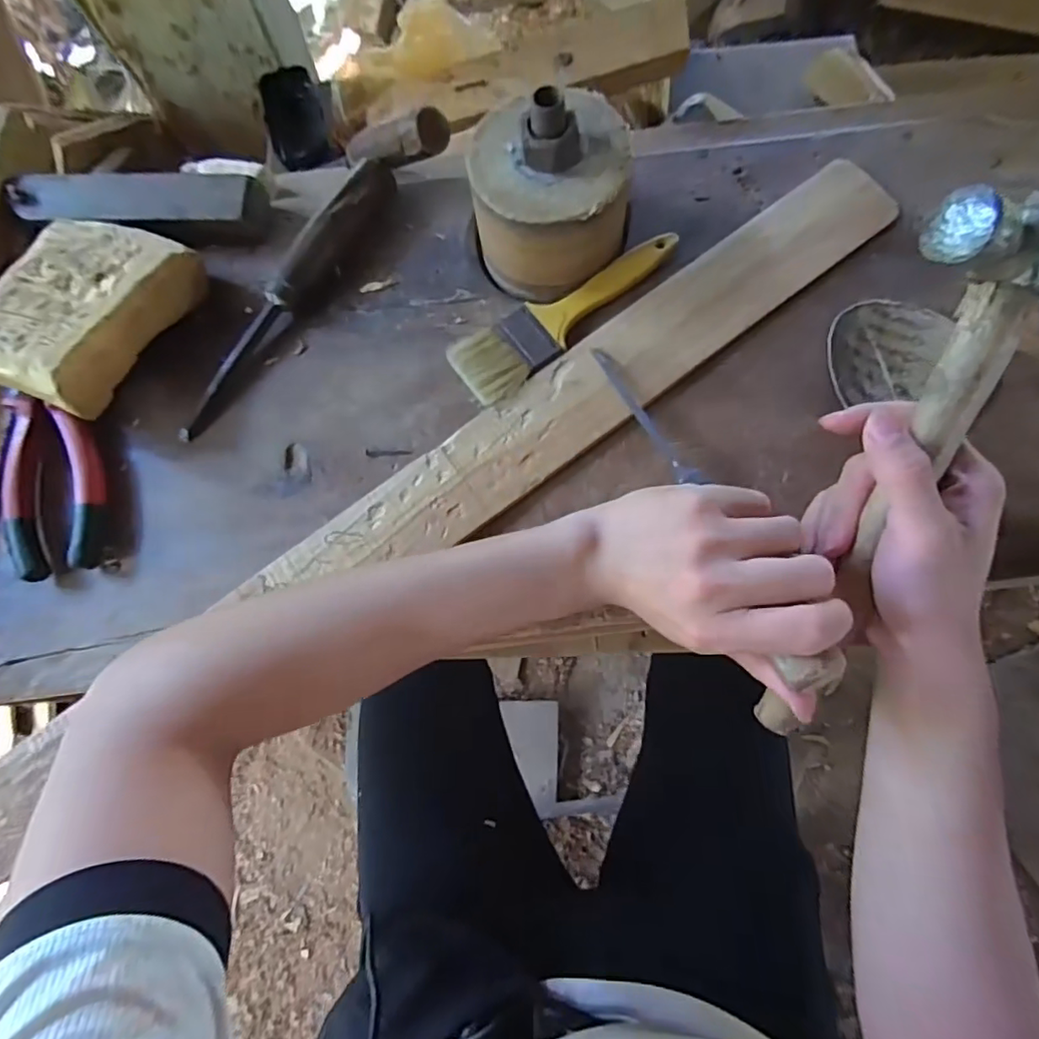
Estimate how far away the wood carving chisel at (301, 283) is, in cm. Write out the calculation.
Edge pixels: (393, 177), (180, 433)
True size ≈ 23.4 cm
Apparent size = √((393 - 180)² + (433 - 177)²) = 333 px
Focal length ≈ 570 px
Distance from the camera = focal length × true size / apparent size = 570 × 23.4 / 333 = 40.1 cm
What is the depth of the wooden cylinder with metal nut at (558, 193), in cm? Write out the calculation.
Edge pixels: (548, 85), (548, 302)
True size ≈ 14.1 cm
Apparent size = 302 - 85 = 217 px
Distance from the camera = focal length × true size / apparent size = 570 × 14.1 / 217 = 37.0 cm
